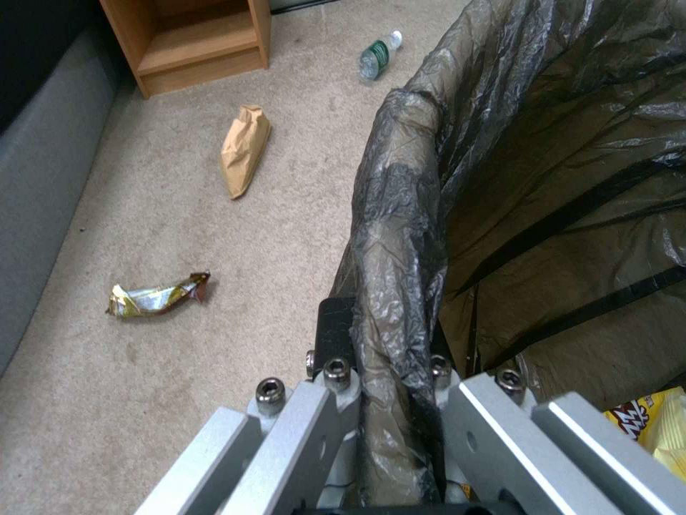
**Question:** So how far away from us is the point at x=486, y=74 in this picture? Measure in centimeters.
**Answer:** About 17.5 centimeters from the camera.

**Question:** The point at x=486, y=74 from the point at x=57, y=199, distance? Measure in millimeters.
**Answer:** They're about 901 millimeters apart.

